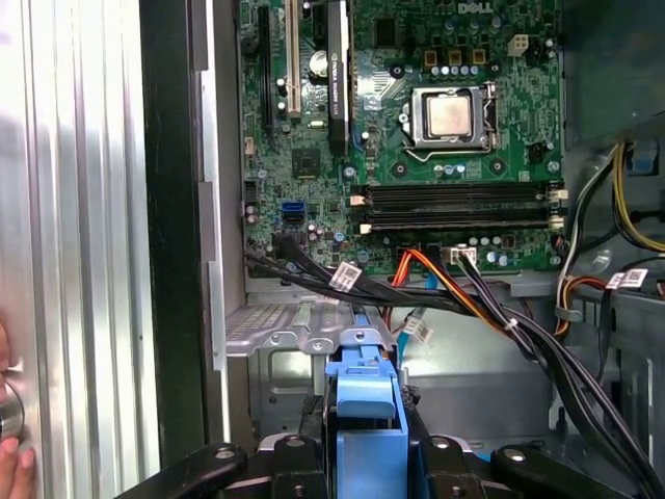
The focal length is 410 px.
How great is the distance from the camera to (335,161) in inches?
12.37

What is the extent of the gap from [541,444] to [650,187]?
226mm

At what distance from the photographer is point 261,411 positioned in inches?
13.06

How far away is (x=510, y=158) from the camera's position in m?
0.32

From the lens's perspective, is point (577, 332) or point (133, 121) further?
point (133, 121)

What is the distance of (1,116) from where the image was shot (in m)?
0.33

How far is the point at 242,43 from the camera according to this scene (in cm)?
30.6

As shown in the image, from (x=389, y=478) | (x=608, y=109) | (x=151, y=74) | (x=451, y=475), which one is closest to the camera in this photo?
(x=451, y=475)

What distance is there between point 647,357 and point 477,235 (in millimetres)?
129

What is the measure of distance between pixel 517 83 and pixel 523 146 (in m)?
0.05

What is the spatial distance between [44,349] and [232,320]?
0.20 m

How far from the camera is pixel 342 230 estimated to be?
314mm

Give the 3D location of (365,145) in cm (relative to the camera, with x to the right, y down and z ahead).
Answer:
(2.5, -8.3, 31.4)

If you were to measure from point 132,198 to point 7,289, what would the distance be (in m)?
0.13

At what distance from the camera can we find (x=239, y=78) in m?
0.31

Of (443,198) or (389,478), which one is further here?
(443,198)

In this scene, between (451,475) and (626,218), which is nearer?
(451,475)

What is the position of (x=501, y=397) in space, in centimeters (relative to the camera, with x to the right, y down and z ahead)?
(13.9, 11.8, 33.7)

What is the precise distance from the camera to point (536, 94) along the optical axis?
314 mm

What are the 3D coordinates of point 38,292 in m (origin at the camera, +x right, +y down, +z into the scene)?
(-0.241, 0.032, 0.333)

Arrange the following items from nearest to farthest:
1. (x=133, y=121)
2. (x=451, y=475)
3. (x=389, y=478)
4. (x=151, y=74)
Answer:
(x=451, y=475)
(x=389, y=478)
(x=151, y=74)
(x=133, y=121)

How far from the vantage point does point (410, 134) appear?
12.27 inches

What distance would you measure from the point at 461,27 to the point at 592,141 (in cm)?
13.0
